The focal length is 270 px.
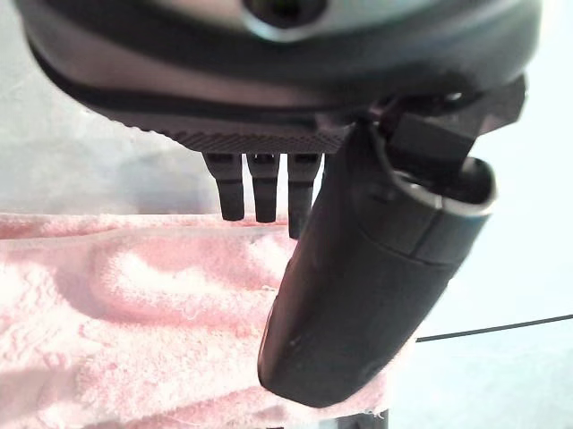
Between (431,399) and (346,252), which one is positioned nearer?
(346,252)

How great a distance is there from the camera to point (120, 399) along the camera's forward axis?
0.17m

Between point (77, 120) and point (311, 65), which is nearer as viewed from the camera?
point (311, 65)

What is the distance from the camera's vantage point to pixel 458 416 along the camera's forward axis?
1.136ft

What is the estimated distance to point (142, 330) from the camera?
18.7cm

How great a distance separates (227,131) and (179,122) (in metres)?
0.01

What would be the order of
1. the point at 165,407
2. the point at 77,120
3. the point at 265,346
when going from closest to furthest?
the point at 265,346
the point at 165,407
the point at 77,120

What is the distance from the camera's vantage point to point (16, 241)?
17.9 cm

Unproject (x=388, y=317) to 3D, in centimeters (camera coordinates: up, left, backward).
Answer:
(-2.1, -2.2, -6.0)

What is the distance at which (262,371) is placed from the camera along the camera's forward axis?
0.290ft

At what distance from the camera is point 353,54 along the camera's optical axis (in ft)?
0.14

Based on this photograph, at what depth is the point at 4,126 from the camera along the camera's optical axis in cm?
21.5

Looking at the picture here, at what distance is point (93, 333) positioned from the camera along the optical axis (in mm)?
178

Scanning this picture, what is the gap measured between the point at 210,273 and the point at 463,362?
0.33 metres

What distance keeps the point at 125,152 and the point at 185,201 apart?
63 millimetres

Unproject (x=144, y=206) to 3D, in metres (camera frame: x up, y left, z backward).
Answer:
(0.014, 0.123, -0.233)

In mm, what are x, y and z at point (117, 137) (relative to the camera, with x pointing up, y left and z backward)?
(72, 142, -226)

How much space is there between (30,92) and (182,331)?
0.22 metres

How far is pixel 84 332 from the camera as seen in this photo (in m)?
0.18

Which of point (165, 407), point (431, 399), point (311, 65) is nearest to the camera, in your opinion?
point (311, 65)

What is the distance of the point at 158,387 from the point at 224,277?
7.8cm

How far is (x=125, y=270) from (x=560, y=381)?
0.54 m

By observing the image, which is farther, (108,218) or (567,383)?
(567,383)
